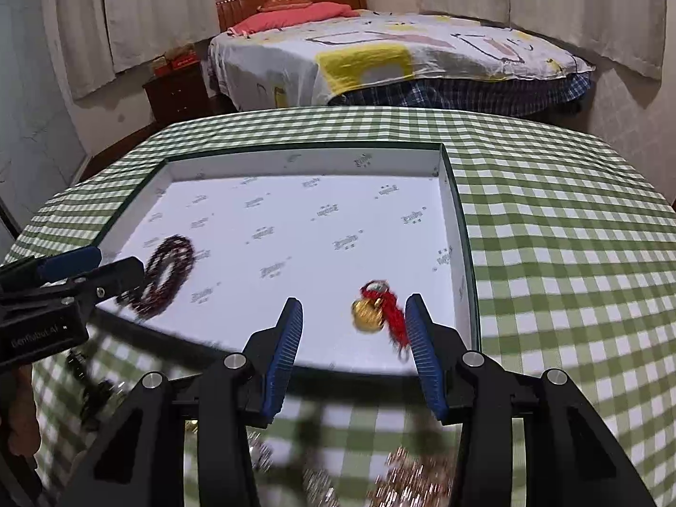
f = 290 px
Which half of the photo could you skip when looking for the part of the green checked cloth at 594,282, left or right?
left
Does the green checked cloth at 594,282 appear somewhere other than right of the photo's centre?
no
